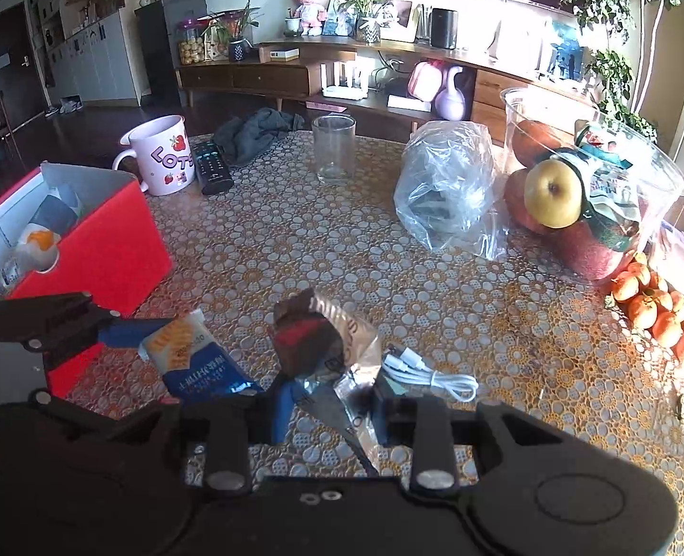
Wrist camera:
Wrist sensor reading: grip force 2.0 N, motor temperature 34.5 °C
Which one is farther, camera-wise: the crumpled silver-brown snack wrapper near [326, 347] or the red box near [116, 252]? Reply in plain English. The farther one is the red box.
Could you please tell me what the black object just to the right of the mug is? It is a remote control.
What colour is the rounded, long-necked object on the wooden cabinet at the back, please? It is light purple.
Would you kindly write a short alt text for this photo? A robot gripper holds a crumpled wrapper above a table with a flower-patterned cover in a sunlit room.
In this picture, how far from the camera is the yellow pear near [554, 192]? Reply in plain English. About 11.2 inches.
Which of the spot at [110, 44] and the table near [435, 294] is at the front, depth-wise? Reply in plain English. The table near [435, 294] is in front.
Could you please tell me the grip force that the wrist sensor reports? The reported grip force is 2.0 N.
